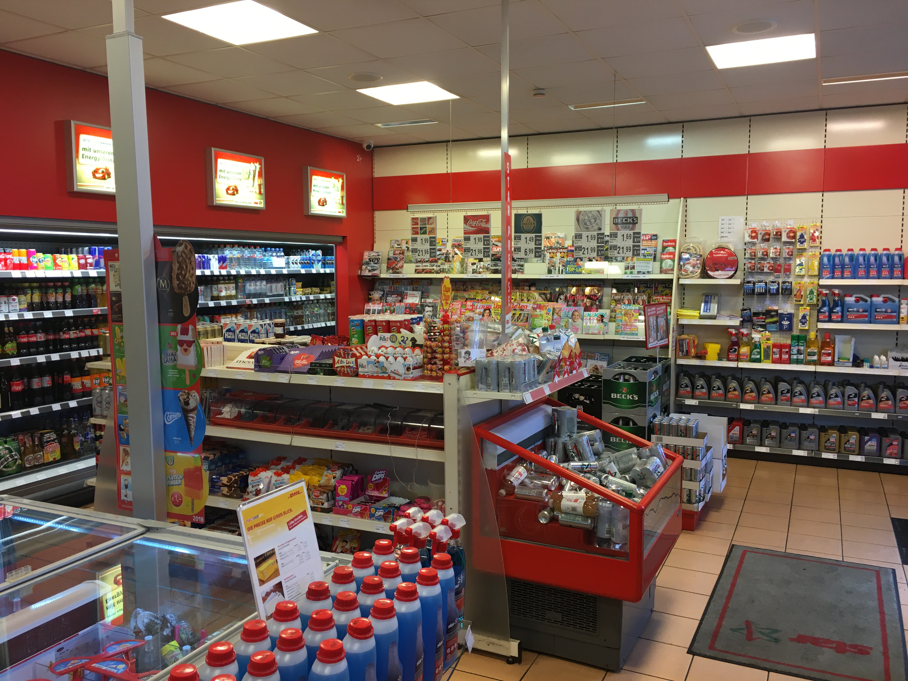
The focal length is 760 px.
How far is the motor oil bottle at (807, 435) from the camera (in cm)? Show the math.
Edge pixels: (809, 423), (809, 450)
Actual size ≈ 22.8 cm
Apparent size = 450 − 423 = 27 px
Depth = focal length × actual size ÷ apparent size = 760 × 22.8 ÷ 27 = 641.8 cm
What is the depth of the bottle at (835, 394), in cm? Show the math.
Edge pixels: (835, 382), (834, 409)
Actual size ≈ 22.9 cm
Apparent size = √((835 − 834)² + (409 − 382)²) = 27 px
Depth = focal length × actual size ÷ apparent size = 760 × 22.9 ÷ 27 = 644.6 cm
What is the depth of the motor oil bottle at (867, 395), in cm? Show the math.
Edge pixels: (865, 382), (864, 411)
Actual size ≈ 24.5 cm
Apparent size = √((865 − 864)² + (411 − 382)²) = 29 px
Depth = focal length × actual size ÷ apparent size = 760 × 24.5 ÷ 29 = 642.1 cm
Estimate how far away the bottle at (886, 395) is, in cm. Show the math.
Edge pixels: (884, 383), (884, 412)
Actual size ≈ 24.5 cm
Apparent size = 412 − 383 = 29 px
Depth = focal length × actual size ÷ apparent size = 760 × 24.5 ÷ 29 = 642.1 cm
